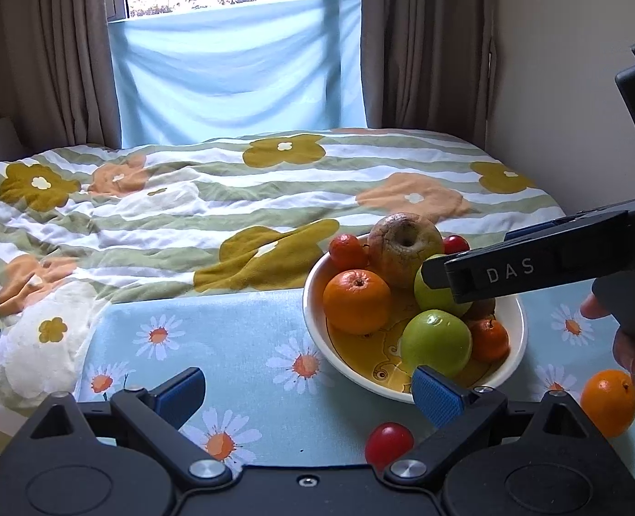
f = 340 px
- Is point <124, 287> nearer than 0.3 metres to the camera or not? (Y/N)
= N
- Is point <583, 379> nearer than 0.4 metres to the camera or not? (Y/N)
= Y
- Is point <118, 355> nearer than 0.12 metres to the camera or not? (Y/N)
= N
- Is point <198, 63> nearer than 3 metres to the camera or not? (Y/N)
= Y
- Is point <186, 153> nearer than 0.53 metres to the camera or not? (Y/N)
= N
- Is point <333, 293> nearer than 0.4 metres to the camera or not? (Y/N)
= Y
